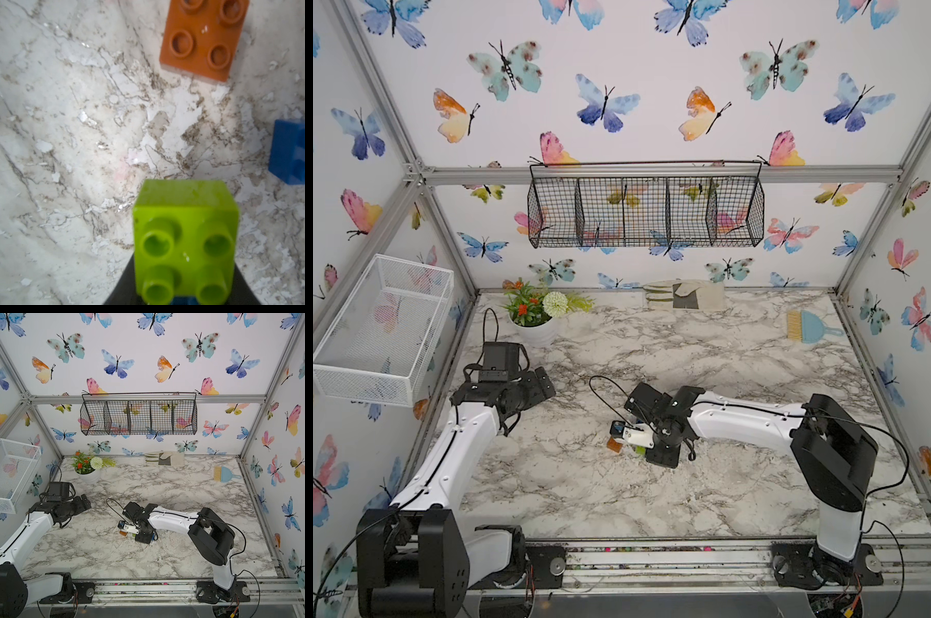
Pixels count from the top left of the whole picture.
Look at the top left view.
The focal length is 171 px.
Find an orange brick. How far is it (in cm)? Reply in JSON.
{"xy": [203, 39], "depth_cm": 7.2}
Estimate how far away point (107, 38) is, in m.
0.09
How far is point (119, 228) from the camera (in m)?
0.12
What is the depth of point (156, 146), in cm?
10.4
